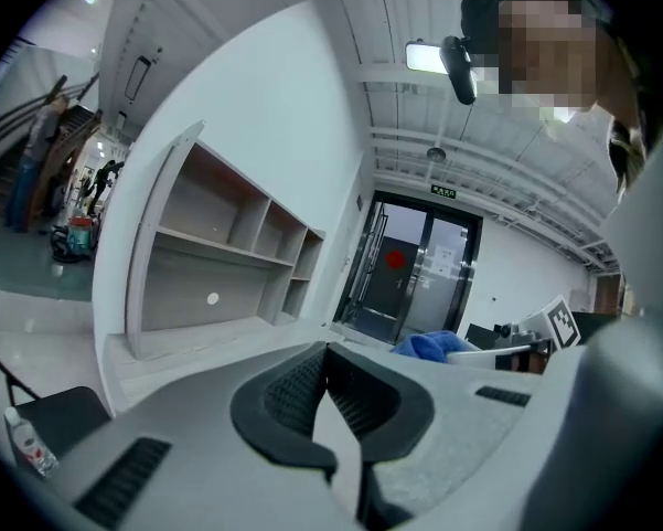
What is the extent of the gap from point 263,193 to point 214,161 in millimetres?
192

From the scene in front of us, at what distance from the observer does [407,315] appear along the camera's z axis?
96.69 inches

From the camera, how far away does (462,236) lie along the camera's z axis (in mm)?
2342

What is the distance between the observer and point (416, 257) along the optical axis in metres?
2.538

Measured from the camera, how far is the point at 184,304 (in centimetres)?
46.1

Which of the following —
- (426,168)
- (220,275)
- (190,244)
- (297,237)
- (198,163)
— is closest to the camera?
(198,163)

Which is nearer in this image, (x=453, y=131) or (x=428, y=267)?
(x=453, y=131)

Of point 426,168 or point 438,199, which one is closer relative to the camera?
point 426,168

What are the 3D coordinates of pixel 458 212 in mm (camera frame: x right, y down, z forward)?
(2155, -893, 2377)

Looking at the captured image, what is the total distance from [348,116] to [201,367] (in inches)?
68.96

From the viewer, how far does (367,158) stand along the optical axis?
189.0 centimetres

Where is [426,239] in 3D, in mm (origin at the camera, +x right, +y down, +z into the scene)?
(1561, -434, 2522)

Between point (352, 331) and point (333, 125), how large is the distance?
2598mm

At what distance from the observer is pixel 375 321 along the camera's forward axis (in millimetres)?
2604

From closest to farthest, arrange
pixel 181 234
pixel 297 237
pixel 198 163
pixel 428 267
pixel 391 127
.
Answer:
pixel 181 234 < pixel 198 163 < pixel 297 237 < pixel 391 127 < pixel 428 267

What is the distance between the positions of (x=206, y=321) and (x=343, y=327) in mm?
2286

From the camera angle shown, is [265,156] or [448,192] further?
[448,192]

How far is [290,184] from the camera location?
2.635ft

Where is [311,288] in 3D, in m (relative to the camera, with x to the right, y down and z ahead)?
(-0.171, 0.201, 1.418)

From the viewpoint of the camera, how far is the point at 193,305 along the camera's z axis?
0.497 m

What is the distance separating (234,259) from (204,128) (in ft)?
1.572

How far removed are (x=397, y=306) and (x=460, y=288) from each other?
3.442 ft

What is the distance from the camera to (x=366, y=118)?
146.2 centimetres
